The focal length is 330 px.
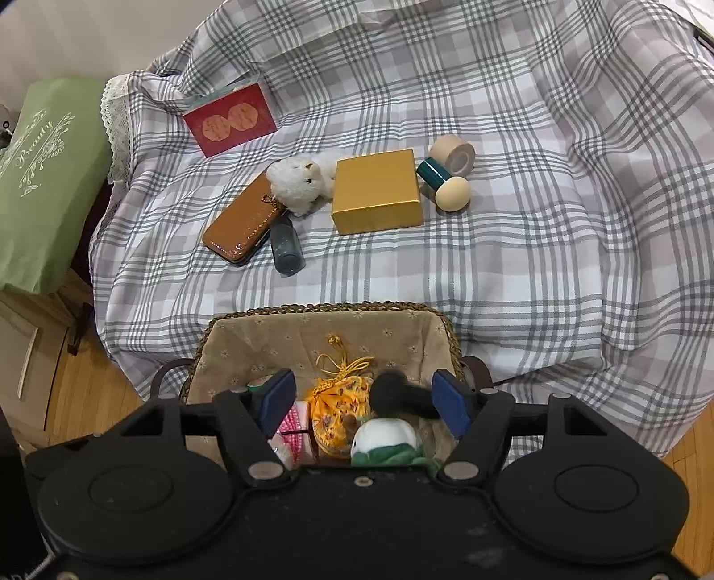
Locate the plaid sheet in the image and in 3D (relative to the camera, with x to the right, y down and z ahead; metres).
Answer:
[536,223], at (0.160, -0.065, 0.281)

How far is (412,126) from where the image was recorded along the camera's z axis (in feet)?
1.339

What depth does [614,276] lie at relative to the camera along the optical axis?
23.8 cm

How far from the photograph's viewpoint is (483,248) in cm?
27.8

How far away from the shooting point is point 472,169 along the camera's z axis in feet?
1.115

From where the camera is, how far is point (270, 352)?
1.084ft

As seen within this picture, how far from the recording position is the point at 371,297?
290mm

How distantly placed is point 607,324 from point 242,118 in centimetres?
55.0

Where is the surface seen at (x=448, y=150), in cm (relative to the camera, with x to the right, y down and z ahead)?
(8.2, -14.1, 30.4)

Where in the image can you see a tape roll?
(453, 152)

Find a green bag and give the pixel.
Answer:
(40, 179)

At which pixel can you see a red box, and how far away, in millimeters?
(230, 118), 448 millimeters

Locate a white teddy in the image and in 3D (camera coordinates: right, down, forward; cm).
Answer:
[297,181], at (-7.0, -11.4, 32.4)

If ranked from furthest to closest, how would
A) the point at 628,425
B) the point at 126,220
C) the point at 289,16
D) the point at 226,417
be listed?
the point at 126,220 → the point at 289,16 → the point at 628,425 → the point at 226,417

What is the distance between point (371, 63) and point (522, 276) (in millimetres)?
388

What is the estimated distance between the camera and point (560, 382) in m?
0.286

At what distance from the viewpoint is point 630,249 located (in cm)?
23.6

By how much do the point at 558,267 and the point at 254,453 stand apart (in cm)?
27.6

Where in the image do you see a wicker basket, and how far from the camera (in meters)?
(339, 308), 0.290 meters

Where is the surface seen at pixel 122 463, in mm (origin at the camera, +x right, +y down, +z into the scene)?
(-49, 34, 47)

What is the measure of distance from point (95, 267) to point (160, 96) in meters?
0.326

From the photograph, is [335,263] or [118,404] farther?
[118,404]
